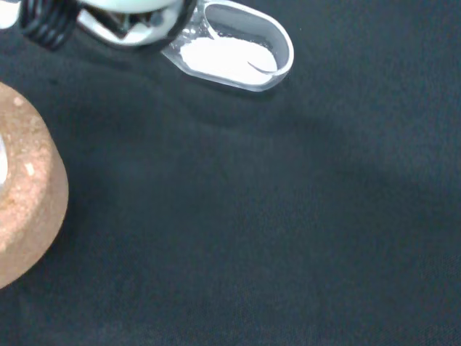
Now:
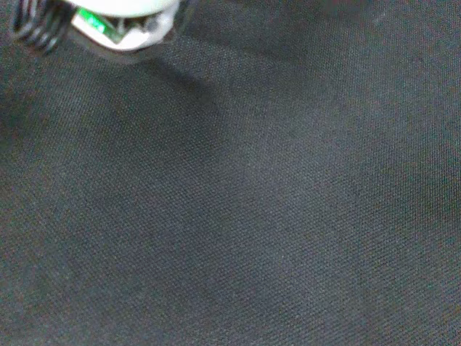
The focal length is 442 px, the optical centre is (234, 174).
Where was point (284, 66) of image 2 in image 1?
[273, 139]
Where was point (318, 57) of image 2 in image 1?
[295, 132]
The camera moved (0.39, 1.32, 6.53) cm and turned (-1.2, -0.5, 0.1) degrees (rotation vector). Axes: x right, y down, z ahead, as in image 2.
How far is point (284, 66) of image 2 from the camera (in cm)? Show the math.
Same point in image 1: (273, 139)
Lens distortion: small
With the camera's turn undone = (273, 139) rotated by (1.2, 0.5, -0.1) degrees = (277, 130)
Shift in y = 130 - 66 = 64 px
Pixels from centre = 130 - 174 = -44 px
Depth = (focal length · move down - pixels from centre · move ahead) / shift = (442 · 1.32 - (-44) · 6.53) / 64 = (583.44 - (-287.32)) / 64 = 870.76 / 64 = 13.6 cm
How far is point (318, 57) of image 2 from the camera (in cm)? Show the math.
Same point in image 1: (295, 132)
Lens distortion: small
With the camera's turn undone = (295, 132) rotated by (1.2, 0.5, -0.1) degrees = (299, 122)
Shift in y = 122 - 57 = 65 px
Pixels from centre = 122 - 174 = -52 px
Depth = (focal length · move down - pixels from centre · move ahead) / shift = (442 · 1.32 - (-52) · 6.53) / 65 = (583.44 - (-339.56)) / 65 = 923 / 65 = 14.2 cm
